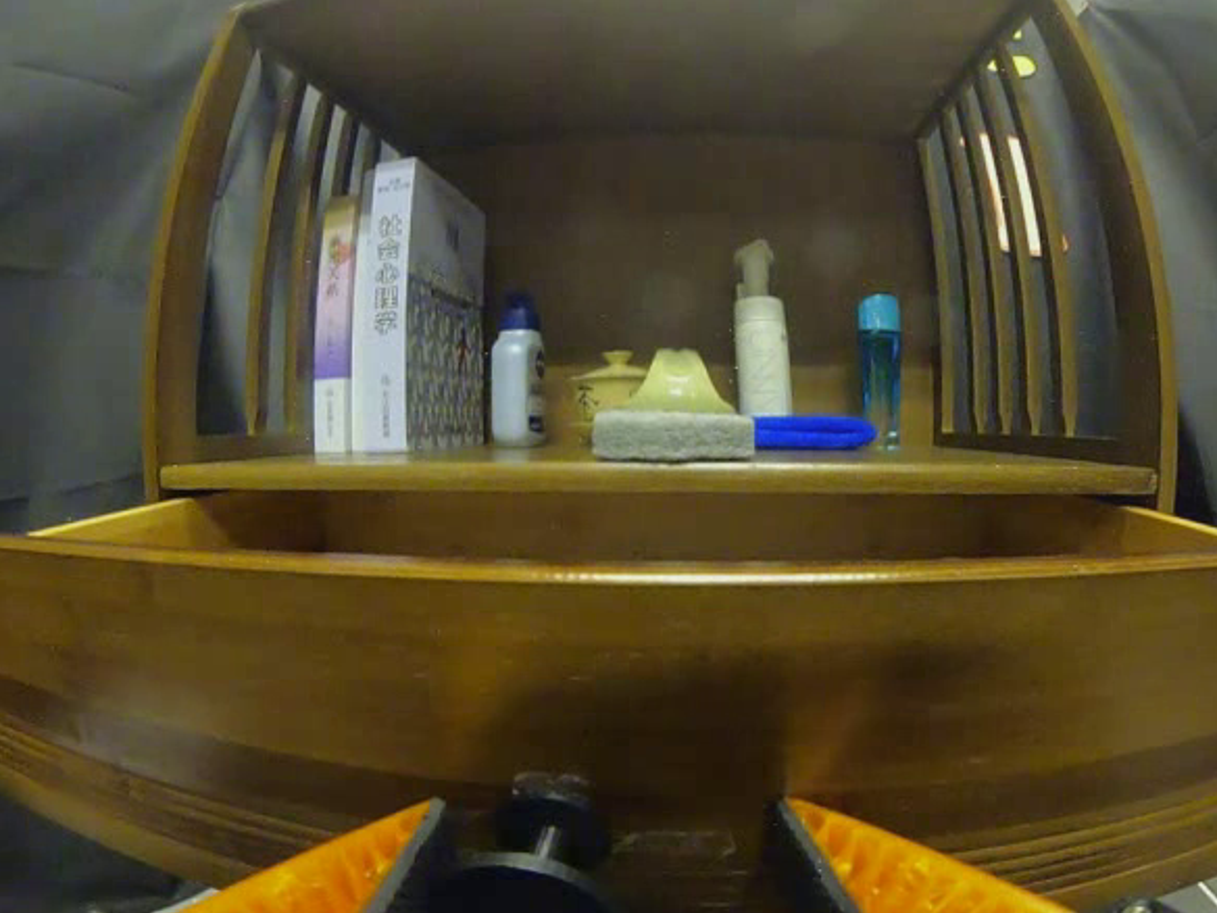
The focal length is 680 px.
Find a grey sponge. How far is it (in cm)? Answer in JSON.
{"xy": [638, 436], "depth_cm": 29.9}
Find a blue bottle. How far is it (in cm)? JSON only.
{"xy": [878, 315], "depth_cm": 50.4}
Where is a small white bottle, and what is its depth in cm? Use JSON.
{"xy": [517, 347], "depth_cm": 51.5}
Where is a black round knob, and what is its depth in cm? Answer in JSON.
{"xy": [517, 905], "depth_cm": 11.3}
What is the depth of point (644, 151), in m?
0.602
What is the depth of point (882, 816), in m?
0.139
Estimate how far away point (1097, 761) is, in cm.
13.1
